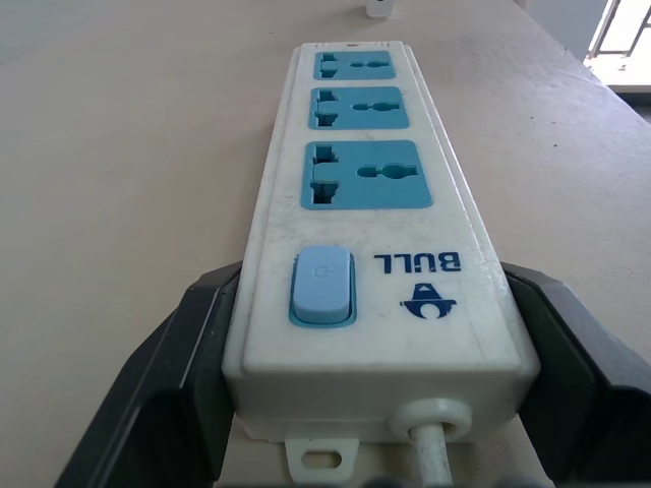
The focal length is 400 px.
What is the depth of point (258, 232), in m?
0.097
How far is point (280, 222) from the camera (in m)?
0.098
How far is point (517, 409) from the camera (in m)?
0.078
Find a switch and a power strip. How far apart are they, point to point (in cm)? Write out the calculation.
Switch: at (321, 273), depth ≈ 8.1 cm
Power strip: at (369, 234), depth ≈ 9.3 cm
Gap in the image plane ≈ 1.4 cm
Depth gap = 9.3 − 8.1 = 1.2 cm
Distance = √(gap in the image plane² + depth gap²) = √(1.4² + 1.2²) = 1.8 cm
